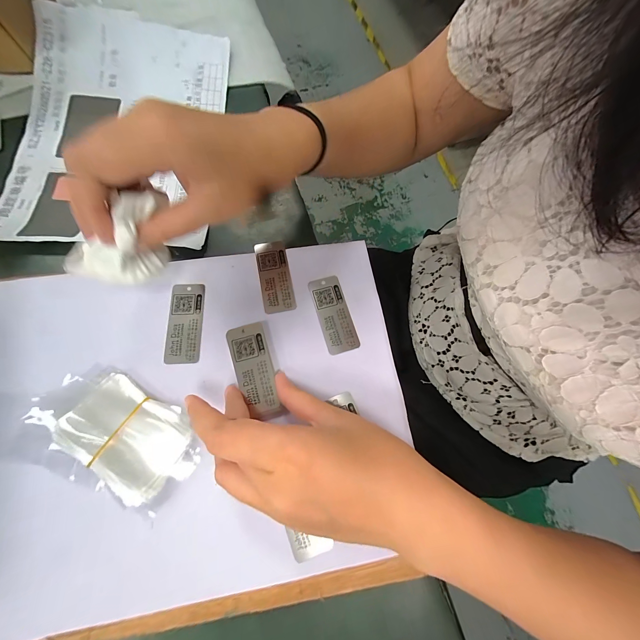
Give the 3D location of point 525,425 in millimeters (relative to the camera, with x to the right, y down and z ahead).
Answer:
(226, 116, 305)

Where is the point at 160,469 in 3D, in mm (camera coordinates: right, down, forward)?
(-109, 102, 189)

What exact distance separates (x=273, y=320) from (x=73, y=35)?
1.330 feet

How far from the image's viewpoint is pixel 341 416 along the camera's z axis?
0.177m

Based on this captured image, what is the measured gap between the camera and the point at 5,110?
11.98 inches

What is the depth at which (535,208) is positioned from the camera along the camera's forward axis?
7.02 inches

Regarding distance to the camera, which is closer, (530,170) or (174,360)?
(530,170)

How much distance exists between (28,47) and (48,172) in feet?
0.476

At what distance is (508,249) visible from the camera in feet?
0.660

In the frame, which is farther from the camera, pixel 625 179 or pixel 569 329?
pixel 569 329

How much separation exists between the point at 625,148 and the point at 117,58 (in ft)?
1.570

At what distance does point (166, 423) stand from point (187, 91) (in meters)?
0.366

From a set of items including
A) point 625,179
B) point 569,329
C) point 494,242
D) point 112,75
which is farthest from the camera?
point 112,75

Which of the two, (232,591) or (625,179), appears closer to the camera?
(625,179)

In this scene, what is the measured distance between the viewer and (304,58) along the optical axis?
1.359 m

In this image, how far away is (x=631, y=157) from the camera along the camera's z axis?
135mm

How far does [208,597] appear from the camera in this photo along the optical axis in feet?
0.592

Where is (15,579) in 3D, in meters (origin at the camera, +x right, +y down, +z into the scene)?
(-0.204, 0.174, 0.186)

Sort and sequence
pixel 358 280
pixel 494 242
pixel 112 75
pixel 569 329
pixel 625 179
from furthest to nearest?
pixel 112 75
pixel 358 280
pixel 494 242
pixel 569 329
pixel 625 179

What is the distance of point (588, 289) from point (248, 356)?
0.775ft

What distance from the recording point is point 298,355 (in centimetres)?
23.1

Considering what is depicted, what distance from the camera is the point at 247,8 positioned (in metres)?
0.383

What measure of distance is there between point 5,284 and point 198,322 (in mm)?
167
